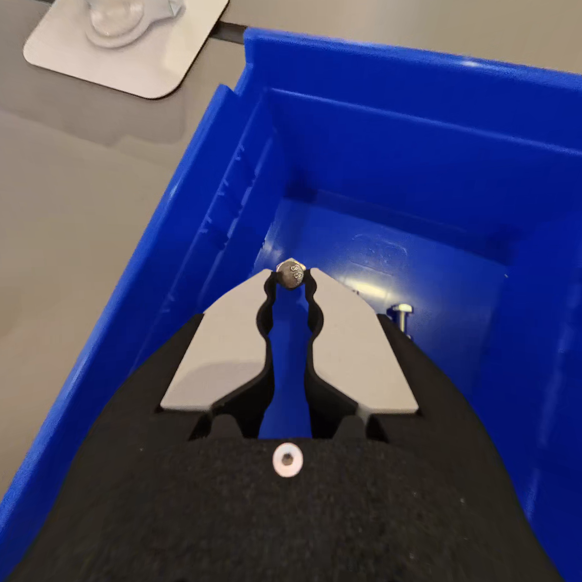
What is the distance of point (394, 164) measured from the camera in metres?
0.159

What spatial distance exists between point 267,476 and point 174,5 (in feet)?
1.426

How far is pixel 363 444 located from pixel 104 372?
11.2cm

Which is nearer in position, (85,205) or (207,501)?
(207,501)

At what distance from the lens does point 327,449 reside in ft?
0.167

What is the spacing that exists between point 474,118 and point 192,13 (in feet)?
1.105

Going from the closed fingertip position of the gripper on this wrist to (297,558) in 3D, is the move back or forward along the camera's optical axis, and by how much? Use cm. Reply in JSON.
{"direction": "back", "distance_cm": 10.6}

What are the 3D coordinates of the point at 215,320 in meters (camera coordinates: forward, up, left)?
(0.091, -0.011, 0.028)

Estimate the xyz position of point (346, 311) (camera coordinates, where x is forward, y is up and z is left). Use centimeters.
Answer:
(9.6, -0.8, -2.2)

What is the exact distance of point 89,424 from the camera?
107 mm

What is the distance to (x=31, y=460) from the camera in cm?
9.2

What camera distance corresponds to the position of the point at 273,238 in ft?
0.685

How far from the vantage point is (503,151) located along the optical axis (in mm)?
126

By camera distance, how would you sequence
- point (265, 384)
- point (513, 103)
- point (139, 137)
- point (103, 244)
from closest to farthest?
1. point (265, 384)
2. point (513, 103)
3. point (103, 244)
4. point (139, 137)

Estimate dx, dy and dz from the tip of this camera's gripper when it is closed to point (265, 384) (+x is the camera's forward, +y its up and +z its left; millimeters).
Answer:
(-72, -37, 7)

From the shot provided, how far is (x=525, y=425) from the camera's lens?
0.416 feet

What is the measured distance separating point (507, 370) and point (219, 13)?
42.8 cm

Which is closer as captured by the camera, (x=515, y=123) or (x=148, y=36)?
(x=515, y=123)

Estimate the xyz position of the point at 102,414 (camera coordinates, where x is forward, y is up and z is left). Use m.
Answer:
(0.061, -0.031, 0.047)

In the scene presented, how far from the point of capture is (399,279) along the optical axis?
0.618 feet

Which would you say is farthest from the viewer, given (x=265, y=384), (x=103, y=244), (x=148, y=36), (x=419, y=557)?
(x=148, y=36)

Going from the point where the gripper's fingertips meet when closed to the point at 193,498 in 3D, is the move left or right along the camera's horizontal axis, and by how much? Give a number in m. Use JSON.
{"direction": "left", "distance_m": 0.017}

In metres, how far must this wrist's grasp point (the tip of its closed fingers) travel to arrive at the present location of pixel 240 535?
0.115

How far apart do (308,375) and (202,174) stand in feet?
0.355

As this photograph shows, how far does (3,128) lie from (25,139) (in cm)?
3.7

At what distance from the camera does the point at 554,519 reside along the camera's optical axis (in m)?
0.101

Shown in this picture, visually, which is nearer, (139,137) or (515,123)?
(515,123)
